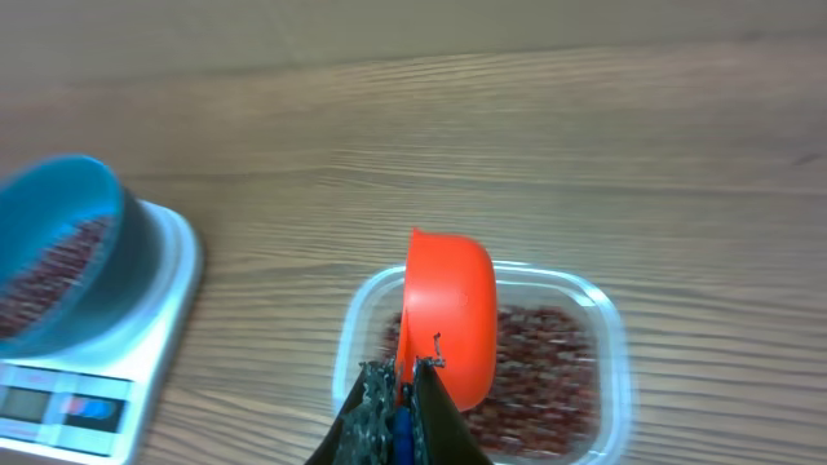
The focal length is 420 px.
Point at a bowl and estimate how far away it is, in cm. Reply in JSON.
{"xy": [533, 286], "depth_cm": 25.2}
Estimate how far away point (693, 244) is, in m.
0.31
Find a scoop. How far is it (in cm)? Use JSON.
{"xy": [449, 297], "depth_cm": 12.6}
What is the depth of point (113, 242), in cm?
29.6
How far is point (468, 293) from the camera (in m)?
0.13
